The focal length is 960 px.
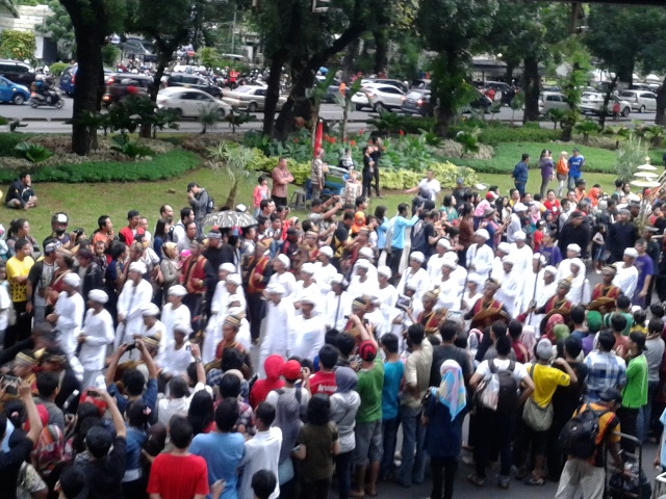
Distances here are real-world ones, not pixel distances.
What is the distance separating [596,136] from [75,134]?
23.1m

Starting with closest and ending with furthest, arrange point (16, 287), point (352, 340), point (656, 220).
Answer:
point (352, 340) < point (16, 287) < point (656, 220)

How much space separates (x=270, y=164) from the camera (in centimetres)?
2455

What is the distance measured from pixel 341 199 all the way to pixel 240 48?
4998cm

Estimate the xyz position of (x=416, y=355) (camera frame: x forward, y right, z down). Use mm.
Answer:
(8664, 753, 949)

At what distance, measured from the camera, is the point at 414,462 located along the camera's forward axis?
912 cm

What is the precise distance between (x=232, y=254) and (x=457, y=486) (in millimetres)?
4098

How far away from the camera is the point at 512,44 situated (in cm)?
3447

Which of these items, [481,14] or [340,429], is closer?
[340,429]

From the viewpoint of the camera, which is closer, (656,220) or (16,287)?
(16,287)

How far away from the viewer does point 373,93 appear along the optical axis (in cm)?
4456

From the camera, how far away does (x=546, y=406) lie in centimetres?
890

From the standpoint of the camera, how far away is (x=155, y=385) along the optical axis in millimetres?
7602

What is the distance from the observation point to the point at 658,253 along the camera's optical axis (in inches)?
620

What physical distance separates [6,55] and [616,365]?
165 feet

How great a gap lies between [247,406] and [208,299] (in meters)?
4.13

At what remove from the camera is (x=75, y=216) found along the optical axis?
18594 millimetres

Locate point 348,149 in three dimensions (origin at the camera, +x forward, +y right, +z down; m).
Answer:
(24.28, 0.38, -2.53)

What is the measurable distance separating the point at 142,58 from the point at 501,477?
55.8m

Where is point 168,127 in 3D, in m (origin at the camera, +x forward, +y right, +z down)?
(30.58, -5.23, -3.88)

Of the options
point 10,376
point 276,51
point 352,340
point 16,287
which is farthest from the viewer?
point 276,51

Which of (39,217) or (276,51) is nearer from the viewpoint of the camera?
(39,217)

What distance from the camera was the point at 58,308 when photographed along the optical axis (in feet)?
29.9
